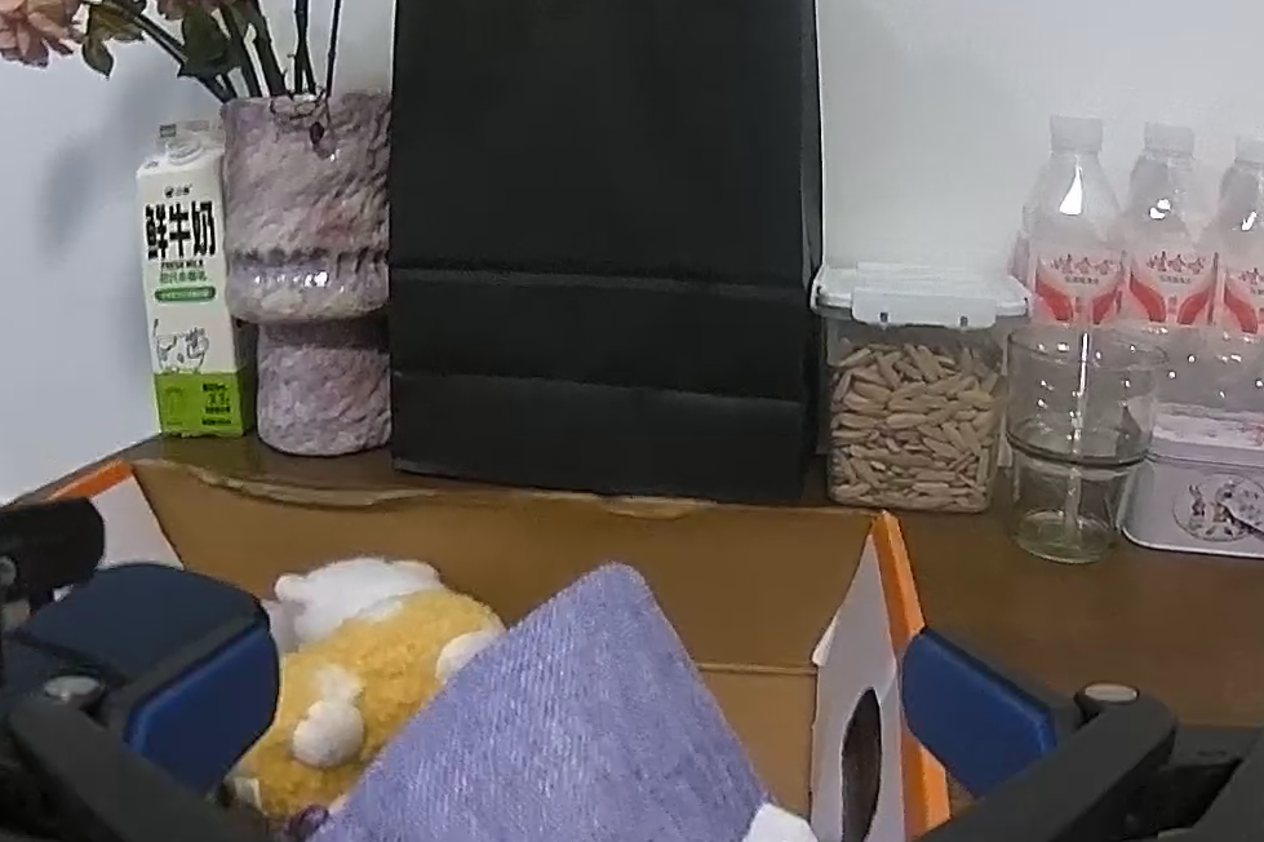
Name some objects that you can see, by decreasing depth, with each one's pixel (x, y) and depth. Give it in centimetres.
milk carton: [200, 359], 67.0 cm
clear plastic bottle: [1069, 257], 50.7 cm
clear plastic container: [916, 357], 50.0 cm
clear plastic bottle: [1170, 258], 49.5 cm
yellow plush toy: [367, 645], 28.6 cm

